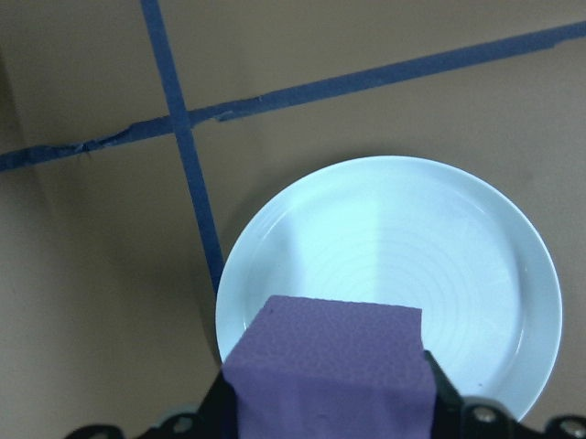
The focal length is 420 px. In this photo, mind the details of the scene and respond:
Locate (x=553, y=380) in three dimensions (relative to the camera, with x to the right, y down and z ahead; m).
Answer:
(0.152, 0.096, 0.250)

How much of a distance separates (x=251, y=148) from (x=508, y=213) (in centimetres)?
14.8

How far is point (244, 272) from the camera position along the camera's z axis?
0.813 ft

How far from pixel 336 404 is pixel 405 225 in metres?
0.134

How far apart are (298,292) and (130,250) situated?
0.344ft

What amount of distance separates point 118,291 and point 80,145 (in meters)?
0.090

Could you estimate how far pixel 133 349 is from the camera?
0.864 feet

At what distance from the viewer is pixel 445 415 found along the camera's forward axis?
4.64 inches

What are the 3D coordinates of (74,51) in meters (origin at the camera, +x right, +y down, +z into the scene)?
(-0.127, -0.096, 0.242)

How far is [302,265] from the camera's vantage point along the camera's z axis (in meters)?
0.247

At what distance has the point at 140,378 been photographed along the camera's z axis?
265 mm

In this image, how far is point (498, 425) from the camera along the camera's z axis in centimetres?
10.4

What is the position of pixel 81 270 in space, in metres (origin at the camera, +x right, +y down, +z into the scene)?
(-0.132, 0.031, 0.259)

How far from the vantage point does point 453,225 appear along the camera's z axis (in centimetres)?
23.8

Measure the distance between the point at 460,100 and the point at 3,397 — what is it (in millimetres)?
337

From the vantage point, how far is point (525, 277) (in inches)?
9.37

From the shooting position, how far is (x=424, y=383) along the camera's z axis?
124mm

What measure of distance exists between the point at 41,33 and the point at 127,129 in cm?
7.3
